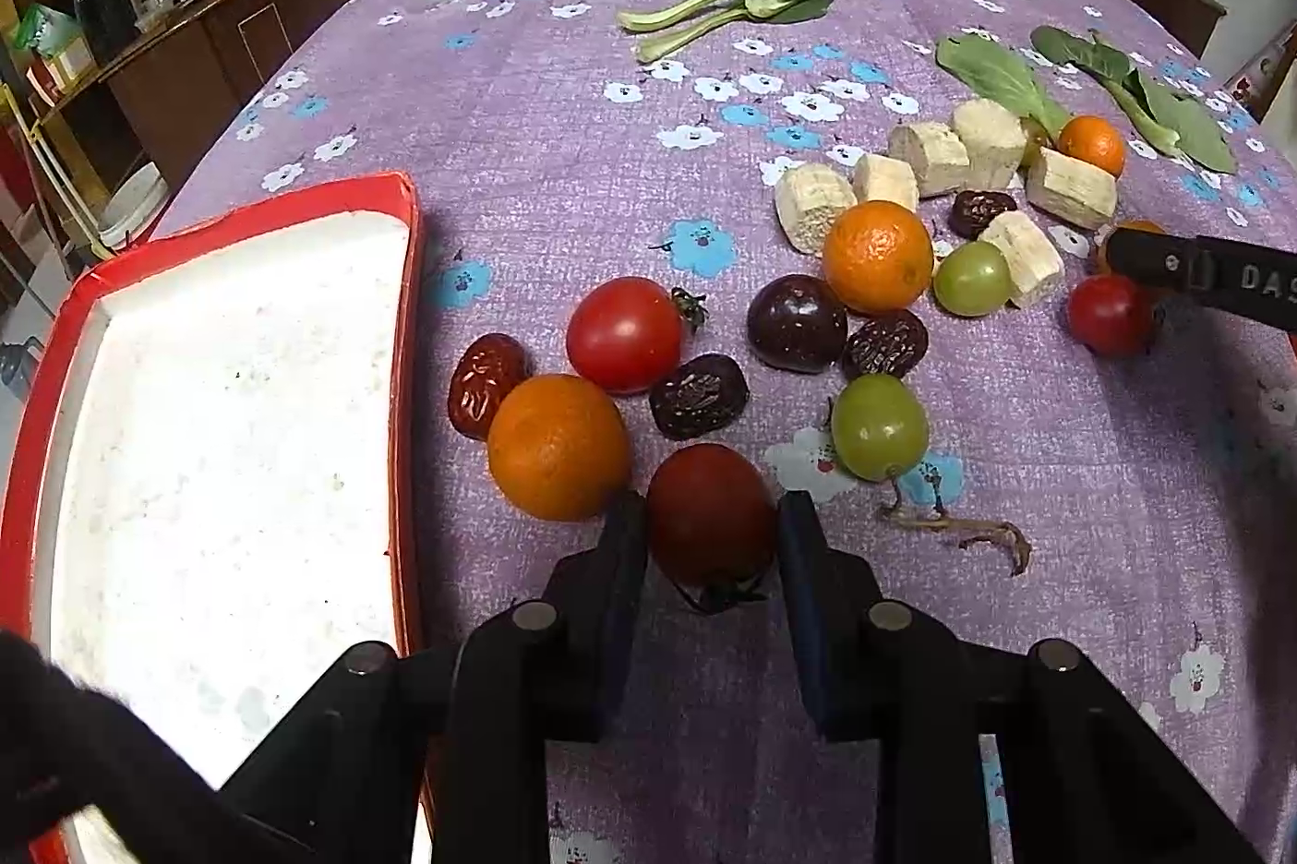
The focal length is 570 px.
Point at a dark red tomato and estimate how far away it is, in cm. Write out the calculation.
Location: (623, 338)
Opposite edges: (592, 290), (656, 380)
Size in pixels = sqrt((656 - 592)**2 + (380 - 290)**2) = 110 px
Physical size ~ 3.0 cm
Distance = focal length * physical size / size in pixels = 570 * 3.0 / 110 = 15.5 cm
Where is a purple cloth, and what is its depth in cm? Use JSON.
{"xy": [1166, 484], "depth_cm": 14.4}
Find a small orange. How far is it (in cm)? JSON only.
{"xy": [1089, 138], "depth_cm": 20.1}
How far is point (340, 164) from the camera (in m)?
0.230
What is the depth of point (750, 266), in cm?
19.1
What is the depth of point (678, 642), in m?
0.125
